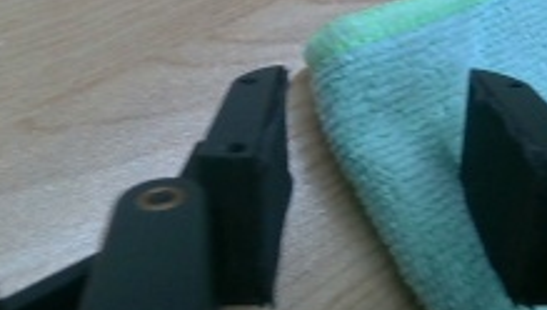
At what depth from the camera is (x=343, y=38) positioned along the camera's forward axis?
0.323 ft

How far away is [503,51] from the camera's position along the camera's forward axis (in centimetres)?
11.5

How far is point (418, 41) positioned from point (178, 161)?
0.05m

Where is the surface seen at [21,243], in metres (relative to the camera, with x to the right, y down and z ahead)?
(-0.043, 0.015, 0.100)

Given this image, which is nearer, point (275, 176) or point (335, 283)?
point (275, 176)

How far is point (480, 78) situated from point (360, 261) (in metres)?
0.04

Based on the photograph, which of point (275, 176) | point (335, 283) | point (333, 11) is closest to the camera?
point (275, 176)

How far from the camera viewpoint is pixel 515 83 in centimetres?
8.9

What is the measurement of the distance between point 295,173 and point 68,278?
0.05 metres

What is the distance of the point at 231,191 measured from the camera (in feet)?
0.25

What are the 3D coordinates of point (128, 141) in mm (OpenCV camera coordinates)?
(-27, -3, 109)

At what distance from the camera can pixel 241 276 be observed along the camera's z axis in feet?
0.26

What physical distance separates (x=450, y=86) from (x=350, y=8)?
3.6cm

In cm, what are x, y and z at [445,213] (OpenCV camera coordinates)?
(3.1, 1.1, 9.5)

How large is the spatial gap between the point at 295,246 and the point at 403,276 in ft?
0.07

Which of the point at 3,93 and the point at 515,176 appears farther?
the point at 3,93

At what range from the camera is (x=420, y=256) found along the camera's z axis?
0.304 feet

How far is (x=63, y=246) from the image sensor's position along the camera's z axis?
0.10 metres

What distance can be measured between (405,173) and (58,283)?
0.06 meters

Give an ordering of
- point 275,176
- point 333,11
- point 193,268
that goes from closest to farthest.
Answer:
point 193,268
point 275,176
point 333,11

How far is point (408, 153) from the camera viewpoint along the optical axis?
0.320 feet

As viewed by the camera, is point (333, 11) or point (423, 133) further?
point (333, 11)

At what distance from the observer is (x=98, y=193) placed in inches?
4.11
